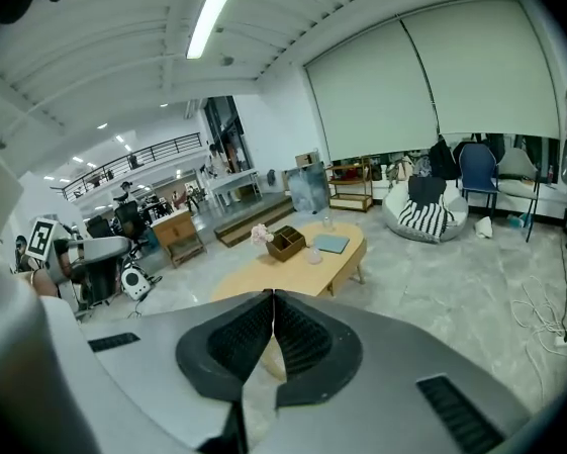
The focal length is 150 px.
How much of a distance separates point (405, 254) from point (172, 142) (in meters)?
9.319

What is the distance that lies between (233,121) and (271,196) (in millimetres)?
3429

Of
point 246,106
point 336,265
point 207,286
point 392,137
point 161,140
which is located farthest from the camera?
point 161,140

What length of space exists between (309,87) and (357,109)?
1.005 meters

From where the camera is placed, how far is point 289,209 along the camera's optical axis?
2966mm

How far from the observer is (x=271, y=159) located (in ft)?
11.996

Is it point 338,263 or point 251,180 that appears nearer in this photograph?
point 338,263

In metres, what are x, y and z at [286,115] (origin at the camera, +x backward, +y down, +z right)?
(-2.661, -2.268, 0.089)

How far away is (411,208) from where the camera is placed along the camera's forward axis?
140.2 cm

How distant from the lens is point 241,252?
211.4 centimetres

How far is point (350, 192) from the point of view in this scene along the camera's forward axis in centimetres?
251.0

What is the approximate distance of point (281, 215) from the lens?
9.355 feet

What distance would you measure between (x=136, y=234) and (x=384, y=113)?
4.755 metres

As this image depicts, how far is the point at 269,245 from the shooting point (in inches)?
36.11

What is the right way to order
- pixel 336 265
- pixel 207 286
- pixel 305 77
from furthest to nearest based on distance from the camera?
pixel 305 77 > pixel 207 286 > pixel 336 265

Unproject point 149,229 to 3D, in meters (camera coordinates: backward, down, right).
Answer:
(-2.486, 0.088, -2.750)

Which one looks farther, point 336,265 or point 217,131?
point 217,131

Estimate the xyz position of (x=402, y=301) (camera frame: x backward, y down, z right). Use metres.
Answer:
(-0.842, 0.513, 0.803)

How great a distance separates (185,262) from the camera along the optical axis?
221.2cm

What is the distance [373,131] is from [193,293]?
3267 mm

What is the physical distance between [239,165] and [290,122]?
3592 millimetres

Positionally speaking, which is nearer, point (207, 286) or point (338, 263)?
point (338, 263)

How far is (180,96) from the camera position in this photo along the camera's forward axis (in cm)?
177.9
